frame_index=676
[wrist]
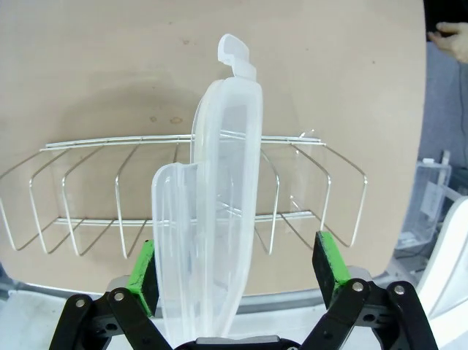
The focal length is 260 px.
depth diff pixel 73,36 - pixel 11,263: -7 centimetres
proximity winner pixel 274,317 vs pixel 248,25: pixel 248,25
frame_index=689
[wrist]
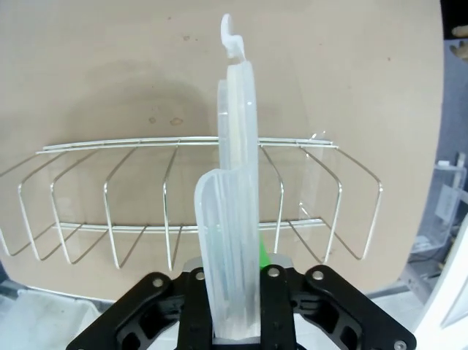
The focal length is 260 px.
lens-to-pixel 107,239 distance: 27 centimetres
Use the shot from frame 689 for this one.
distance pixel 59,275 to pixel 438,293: 64 centimetres
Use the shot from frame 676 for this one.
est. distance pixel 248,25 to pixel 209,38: 4 centimetres
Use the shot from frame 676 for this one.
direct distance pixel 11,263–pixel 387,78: 56 centimetres
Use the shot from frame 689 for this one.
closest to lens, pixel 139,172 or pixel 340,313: pixel 340,313
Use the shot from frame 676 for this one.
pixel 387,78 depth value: 26 centimetres
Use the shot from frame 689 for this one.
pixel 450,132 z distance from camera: 122 centimetres
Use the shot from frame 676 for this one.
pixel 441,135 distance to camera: 133 centimetres
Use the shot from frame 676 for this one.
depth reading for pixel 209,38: 23 centimetres
